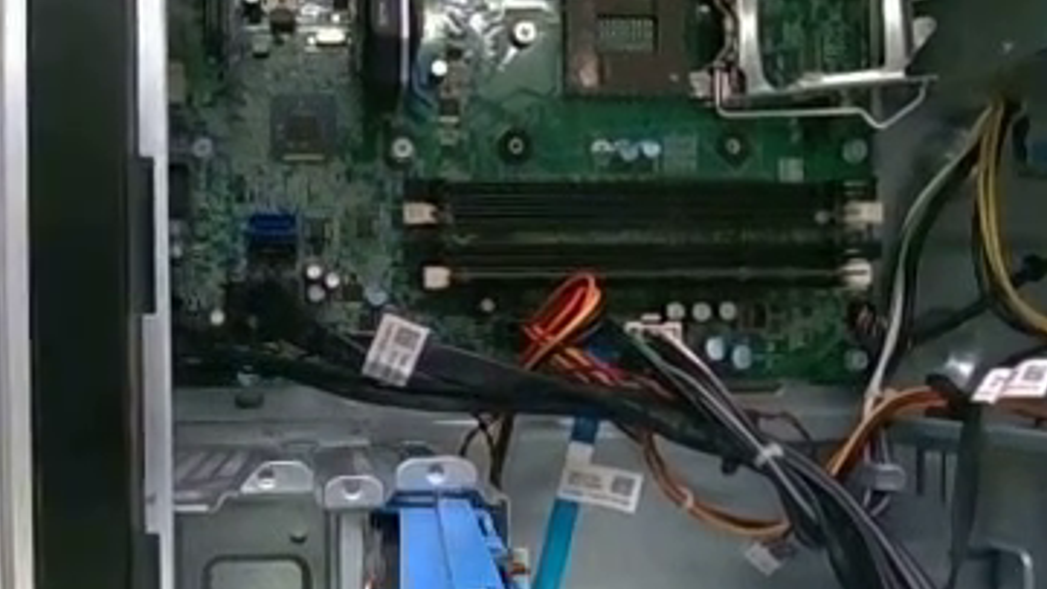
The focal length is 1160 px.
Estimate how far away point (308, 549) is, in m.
0.400
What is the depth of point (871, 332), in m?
0.392
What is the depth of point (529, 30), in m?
0.387
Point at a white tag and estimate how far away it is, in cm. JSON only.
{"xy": [607, 485], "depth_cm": 35.1}
